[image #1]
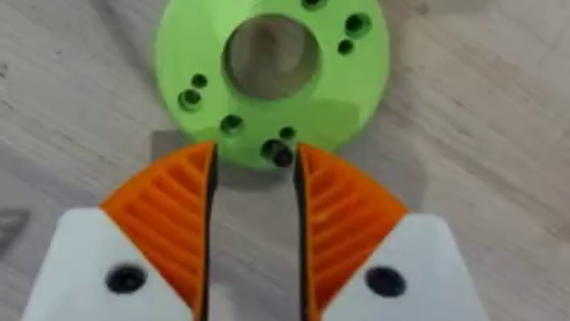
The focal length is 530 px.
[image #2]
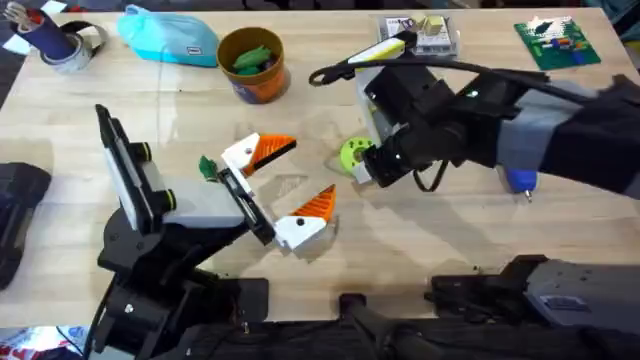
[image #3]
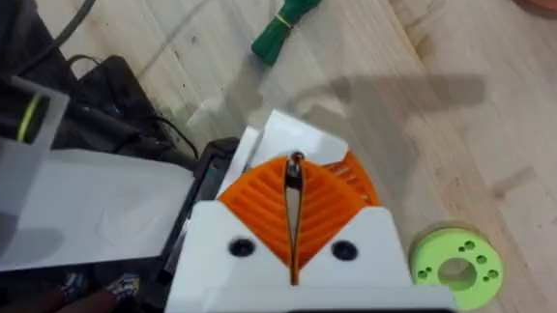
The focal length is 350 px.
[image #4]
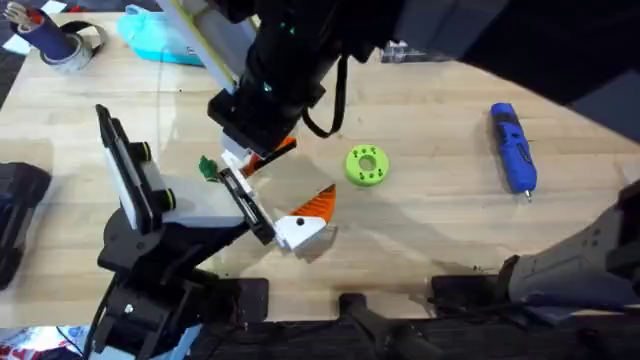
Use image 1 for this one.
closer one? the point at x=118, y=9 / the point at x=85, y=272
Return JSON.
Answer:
{"value": "point at x=85, y=272"}
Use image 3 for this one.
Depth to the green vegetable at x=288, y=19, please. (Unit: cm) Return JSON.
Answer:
{"value_cm": 37.1}
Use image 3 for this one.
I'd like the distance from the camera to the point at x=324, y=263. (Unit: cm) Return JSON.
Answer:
{"value_cm": 11.2}
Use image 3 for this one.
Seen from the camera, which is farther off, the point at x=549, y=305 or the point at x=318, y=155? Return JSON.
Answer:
{"value": "point at x=549, y=305"}
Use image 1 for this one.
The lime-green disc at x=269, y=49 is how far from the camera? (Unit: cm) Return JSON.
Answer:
{"value_cm": 21.4}
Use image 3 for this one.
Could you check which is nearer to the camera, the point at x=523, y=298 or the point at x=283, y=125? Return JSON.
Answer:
{"value": "point at x=283, y=125"}
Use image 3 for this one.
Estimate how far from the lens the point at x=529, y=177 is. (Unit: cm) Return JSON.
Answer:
{"value_cm": 35.8}
